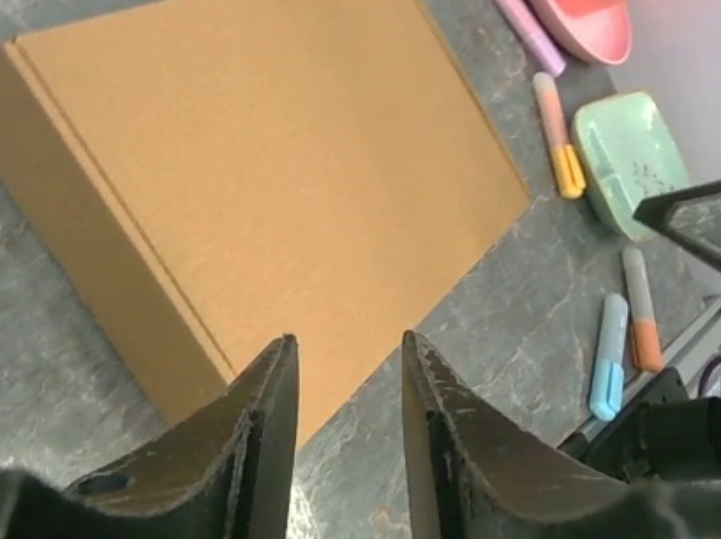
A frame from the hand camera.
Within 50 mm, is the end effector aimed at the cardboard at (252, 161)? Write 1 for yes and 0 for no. 0
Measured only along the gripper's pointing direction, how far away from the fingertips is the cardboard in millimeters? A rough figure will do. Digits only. 139
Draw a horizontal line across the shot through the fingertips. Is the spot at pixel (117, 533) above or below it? below
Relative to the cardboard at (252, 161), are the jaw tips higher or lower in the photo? lower
